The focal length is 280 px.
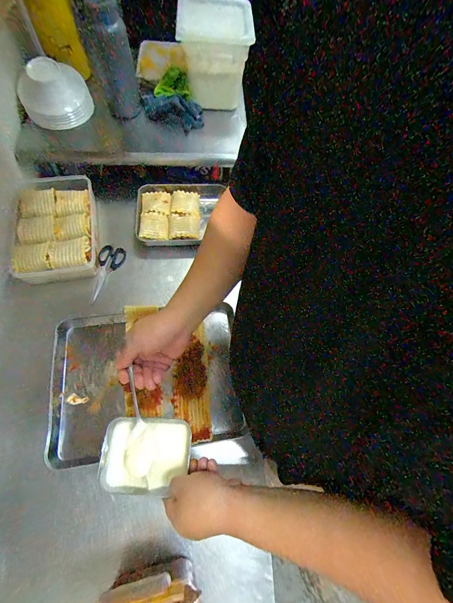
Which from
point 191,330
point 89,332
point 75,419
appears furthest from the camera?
point 89,332

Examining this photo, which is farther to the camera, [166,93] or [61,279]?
[166,93]

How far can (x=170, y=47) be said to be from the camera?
0.83 m

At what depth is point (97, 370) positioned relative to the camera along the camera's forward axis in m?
0.61

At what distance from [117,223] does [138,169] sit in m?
0.15

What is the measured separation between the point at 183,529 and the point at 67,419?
0.33m

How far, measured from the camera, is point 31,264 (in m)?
0.63

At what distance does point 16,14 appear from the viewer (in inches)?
19.83

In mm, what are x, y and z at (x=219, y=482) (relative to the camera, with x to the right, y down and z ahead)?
(-9, 235, 363)

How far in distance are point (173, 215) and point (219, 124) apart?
1.026 ft

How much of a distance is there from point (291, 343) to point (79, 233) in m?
0.59

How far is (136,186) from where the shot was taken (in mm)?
770

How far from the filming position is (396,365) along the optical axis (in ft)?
1.21

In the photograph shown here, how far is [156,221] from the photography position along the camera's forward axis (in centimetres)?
75.0

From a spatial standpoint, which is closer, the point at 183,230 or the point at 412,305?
the point at 412,305

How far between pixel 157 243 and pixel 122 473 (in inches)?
20.30

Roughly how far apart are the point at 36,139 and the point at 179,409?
75.9cm

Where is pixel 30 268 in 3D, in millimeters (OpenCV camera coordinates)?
(-438, -74, 628)

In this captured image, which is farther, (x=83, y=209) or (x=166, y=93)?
(x=166, y=93)

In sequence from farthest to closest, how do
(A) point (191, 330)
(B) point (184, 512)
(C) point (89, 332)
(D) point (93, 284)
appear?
(D) point (93, 284) → (C) point (89, 332) → (A) point (191, 330) → (B) point (184, 512)

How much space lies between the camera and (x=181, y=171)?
2.501 ft

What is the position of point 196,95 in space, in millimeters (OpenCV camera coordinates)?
(-87, -589, 797)

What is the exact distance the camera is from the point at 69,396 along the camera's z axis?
584mm
